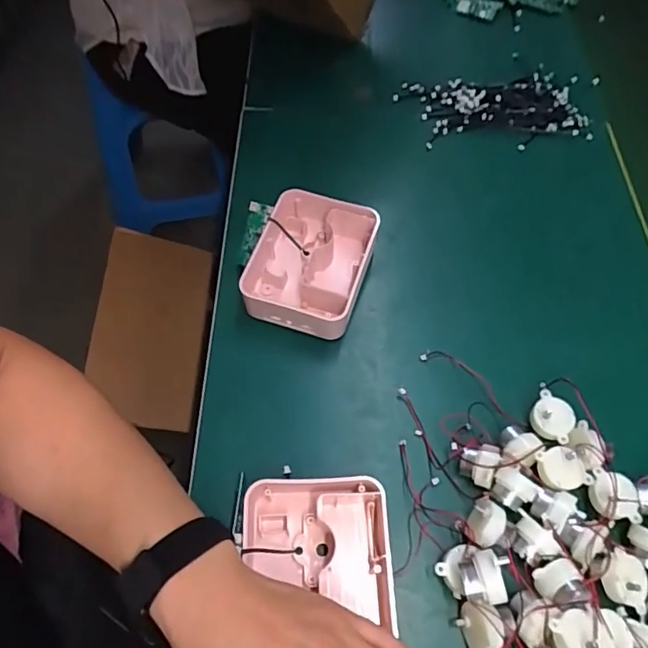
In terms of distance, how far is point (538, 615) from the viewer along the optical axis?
33.9 cm

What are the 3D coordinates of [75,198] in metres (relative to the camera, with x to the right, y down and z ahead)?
(-0.748, -0.376, 1.560)

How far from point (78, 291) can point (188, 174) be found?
26.96 inches

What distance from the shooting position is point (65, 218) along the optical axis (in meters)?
1.613

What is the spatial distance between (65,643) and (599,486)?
0.458 metres

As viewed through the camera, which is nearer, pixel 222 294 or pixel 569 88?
pixel 222 294

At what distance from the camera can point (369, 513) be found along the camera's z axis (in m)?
0.386

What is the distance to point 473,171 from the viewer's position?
59.2cm

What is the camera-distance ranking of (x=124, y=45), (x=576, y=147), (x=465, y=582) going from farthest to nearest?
(x=124, y=45)
(x=576, y=147)
(x=465, y=582)

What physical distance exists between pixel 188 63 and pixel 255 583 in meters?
0.840

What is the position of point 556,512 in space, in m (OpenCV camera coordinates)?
(0.167, 0.135, 0.373)

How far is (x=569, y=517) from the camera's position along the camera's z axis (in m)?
0.372

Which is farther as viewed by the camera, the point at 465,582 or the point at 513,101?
the point at 513,101

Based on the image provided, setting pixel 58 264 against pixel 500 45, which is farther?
pixel 58 264

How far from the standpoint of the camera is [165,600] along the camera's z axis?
0.940ft

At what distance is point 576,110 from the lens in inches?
23.73

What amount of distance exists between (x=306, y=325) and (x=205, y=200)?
0.901 meters

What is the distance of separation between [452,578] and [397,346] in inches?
7.53

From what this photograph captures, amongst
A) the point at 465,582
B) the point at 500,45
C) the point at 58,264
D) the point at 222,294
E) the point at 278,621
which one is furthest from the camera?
the point at 58,264

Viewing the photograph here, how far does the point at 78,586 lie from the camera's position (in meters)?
0.450

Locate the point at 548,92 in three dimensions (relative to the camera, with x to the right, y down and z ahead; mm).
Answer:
(266, -274, 614)

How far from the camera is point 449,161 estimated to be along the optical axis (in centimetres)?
60.4

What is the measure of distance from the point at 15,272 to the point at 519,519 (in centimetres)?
183.5
